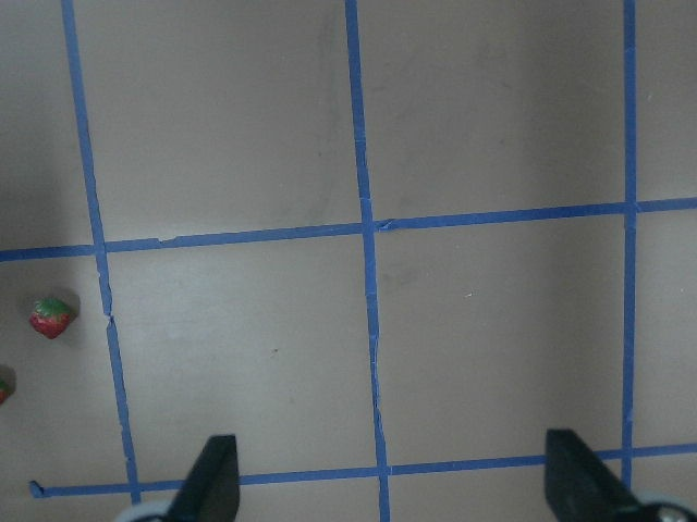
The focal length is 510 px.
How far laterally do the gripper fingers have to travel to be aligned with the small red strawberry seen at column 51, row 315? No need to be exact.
left by 28 centimeters
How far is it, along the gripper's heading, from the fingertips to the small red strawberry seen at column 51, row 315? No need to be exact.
28 centimeters
